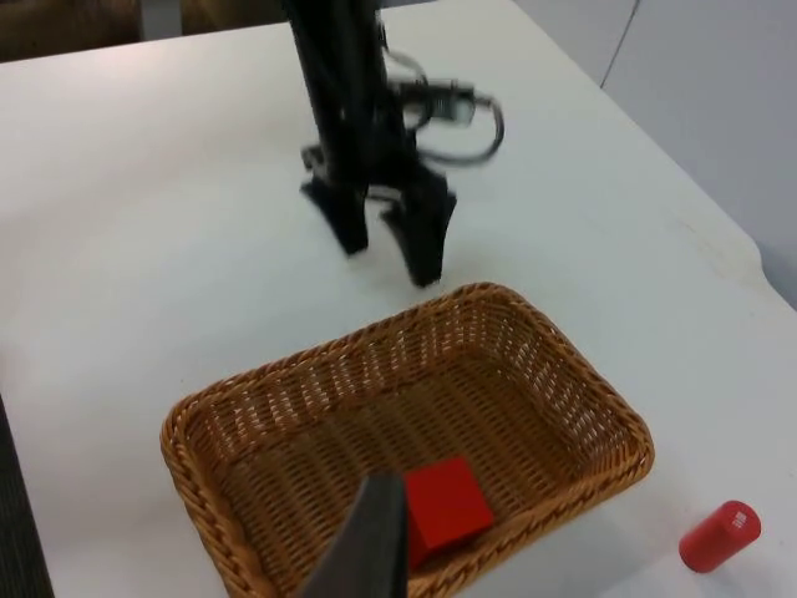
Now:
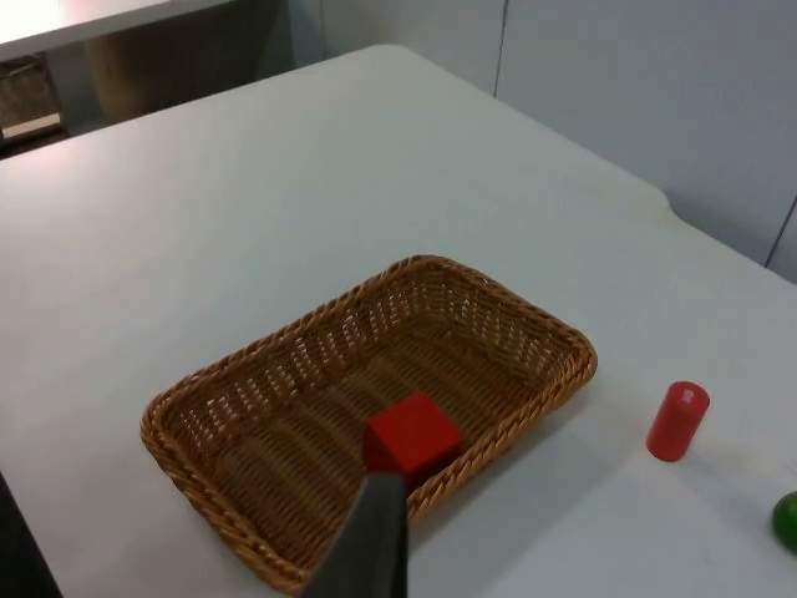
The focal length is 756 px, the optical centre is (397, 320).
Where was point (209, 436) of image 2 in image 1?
[230, 444]
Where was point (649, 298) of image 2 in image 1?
[717, 373]
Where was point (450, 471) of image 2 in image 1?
[474, 561]
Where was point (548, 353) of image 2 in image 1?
[601, 429]
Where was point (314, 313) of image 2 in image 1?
[365, 331]
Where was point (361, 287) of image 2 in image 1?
[420, 309]
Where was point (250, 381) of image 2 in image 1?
[284, 394]
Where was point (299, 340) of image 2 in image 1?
[343, 358]
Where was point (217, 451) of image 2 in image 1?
[235, 461]
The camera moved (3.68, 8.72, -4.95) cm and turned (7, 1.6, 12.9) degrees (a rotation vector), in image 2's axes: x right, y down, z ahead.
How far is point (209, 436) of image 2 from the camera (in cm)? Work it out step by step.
In image 1: (230, 444)
Lens distortion: small
With the camera's turn undone = (230, 444) rotated by (-7, -1.6, -12.9) degrees = (246, 580)
Parallax in y = 580 − 436 = 144 px
Pixels from centre = 580 − 320 = 260 px
Depth = (focal length × move down − pixels from centre × move ahead) / parallax = (756 × 8.72 − 260 × (-4.95)) / 144 = (6592.32 − (-1287)) / 144 = 7879.32 / 144 = 54.7 cm
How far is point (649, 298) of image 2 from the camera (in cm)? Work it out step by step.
In image 1: (717, 373)
Lens distortion: small
With the camera's turn undone = (717, 373) rotated by (-7, -1.6, -12.9) degrees = (710, 394)
Parallax in y = 394 − 298 = 96 px
Pixels from centre = 394 − 320 = 74 px
Depth = (focal length × move down − pixels from centre × move ahead) / parallax = (756 × 8.72 − 74 × (-4.95)) / 96 = (6592.32 − (-366.3)) / 96 = 6958.62 / 96 = 72.5 cm
